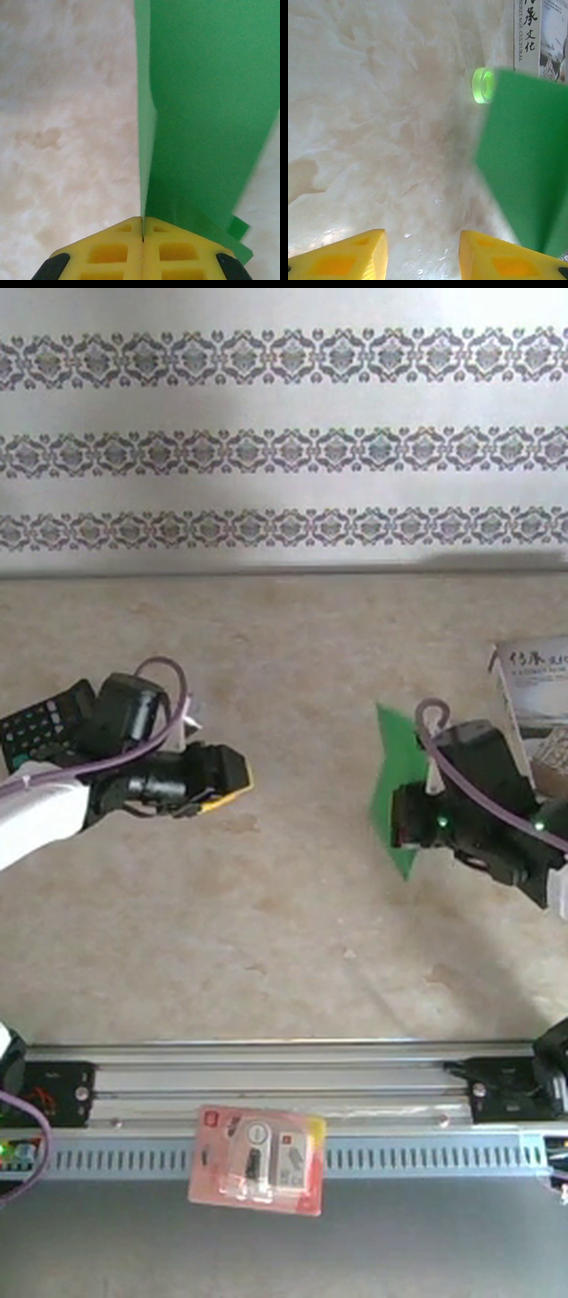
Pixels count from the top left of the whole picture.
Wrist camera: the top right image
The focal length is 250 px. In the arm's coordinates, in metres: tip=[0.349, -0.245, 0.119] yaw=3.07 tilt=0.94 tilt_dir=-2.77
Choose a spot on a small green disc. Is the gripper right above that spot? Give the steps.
Small green disc: pixel (483, 85)
Spot straight below the gripper: (298, 193)
Offset right in the picture ≈ 0.224 m
Offset up in the picture ≈ 0.097 m
Picture right, in the arm's axes = (cos(yaw), sin(yaw)) = (cos(3.07), sin(3.07)) = (-0.997, 0.072)
Picture up, in the arm's axes = (-sin(yaw), cos(yaw)) = (-0.072, -0.997)
Move = offset right × picture right + offset up × picture up = 0.224 × (-0.997, 0.072) + 0.097 × (-0.072, -0.997) = (-0.230, -0.081) m
New position = tip + move = (0.349, -0.245) + (-0.230, -0.081) = (0.119, -0.326) m
Distance to move = √((-0.230)² + (-0.081)²) = 0.244 m
Lined up (within 0.02 m)? 0.244 ≥ 0.02, so no
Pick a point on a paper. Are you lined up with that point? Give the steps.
Paper: pixel (545, 156)
Spot straight below the gripper: (298, 193)
Offset right in the picture ≈ 0.169 m
Offset up in the picture ≈ 0.018 m
Picture right, in the arm's axes = (cos(yaw), sin(yaw)) = (cos(3.07), sin(3.07)) = (-0.997, 0.072)
Picture up, in the arm's axes = (-sin(yaw), cos(yaw)) = (-0.072, -0.997)
Move = offset right × picture right + offset up × picture up = 0.169 × (-0.997, 0.072) + 0.018 × (-0.072, -0.997) = (-0.170, -0.006) m
New position = tip + move = (0.349, -0.245) + (-0.170, -0.006) = (0.179, -0.251) m
Distance to move = √((-0.170)² + (-0.006)²) = 0.170 m
Lined up (within 0.02 m)? 0.170 ≥ 0.02, so no
